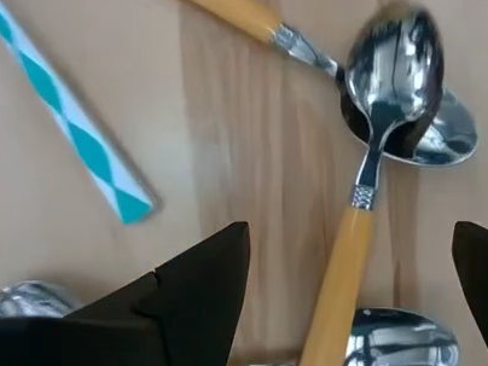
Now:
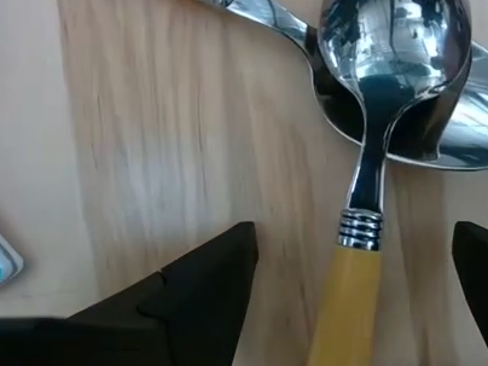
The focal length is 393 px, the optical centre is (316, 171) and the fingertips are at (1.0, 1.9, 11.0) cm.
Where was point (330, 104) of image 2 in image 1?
[349, 119]
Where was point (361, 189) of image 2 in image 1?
[365, 173]
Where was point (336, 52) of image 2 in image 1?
[356, 83]
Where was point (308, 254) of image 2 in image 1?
[329, 209]
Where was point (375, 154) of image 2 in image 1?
[374, 154]
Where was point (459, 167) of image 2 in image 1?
[426, 164]
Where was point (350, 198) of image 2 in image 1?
[359, 178]
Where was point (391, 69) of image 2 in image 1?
[390, 97]
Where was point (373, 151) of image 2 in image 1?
[373, 153]
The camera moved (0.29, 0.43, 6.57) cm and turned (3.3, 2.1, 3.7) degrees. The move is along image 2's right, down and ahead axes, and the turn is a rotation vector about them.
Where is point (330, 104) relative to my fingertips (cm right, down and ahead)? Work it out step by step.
Match in image 1: (349, 119)
Lens distortion: small
With the camera's turn undone = (349, 119) rotated by (-3.3, -2.1, -3.7) degrees = (332, 140)
Parallax in y = 140 - 104 = 36 px
Pixels from centre = 140 - 171 = -31 px
Depth = (focal length × move down - pixels from centre × move ahead) / parallax = (393 × 0.43 - (-31) × 6.57) / 36 = (168.99 - (-203.67)) / 36 = 372.66 / 36 = 10.4 cm
Right of the camera = (x - centre x) × depth / focal length = (330 - 316) × 10.4 / 393 = 0.4 cm
Down from the camera = (y - centre y) × depth / focal length = (104 - 171) × 10.4 / 393 = -1.8 cm
Offset = (right, down, depth) - fingertips = (0.4, -1.8, 10.4) - (1.0, 1.9, 11.0) = (-0.6, -3.7, -0.6) cm
If I closed now, would that point be between the fingertips? no
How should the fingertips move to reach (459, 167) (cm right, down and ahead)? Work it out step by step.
Match in image 1: (426, 164)
Lens distortion: small
With the camera's turn undone = (426, 164) rotated by (-3.3, -2.1, -3.7) degrees = (411, 180)
Parallax in x = 411 - 459 = -48 px
Pixels from centre = 411 - 316 = 95 px
Depth = (focal length × move right - pixels from centre × move ahead) / parallax = (393 × 0.29 - 95 × 6.57) / (-48) = (113.97 - 624.15) / (-48) = -510.18 / (-48) = 10.6 cm
Right of the camera = (x - centre x) × depth / focal length = (459 - 316) × 10.6 / 393 = 3.9 cm
Down from the camera = (y - centre y) × depth / focal length = (167 - 171) × 10.6 / 393 = -0.1 cm
Offset = (right, down, depth) - fingertips = (3.9, -0.1, 10.6) - (1.0, 1.9, 11.0) = (2.9, -2.0, -0.4) cm
If I closed now, would that point be between the fingertips? no
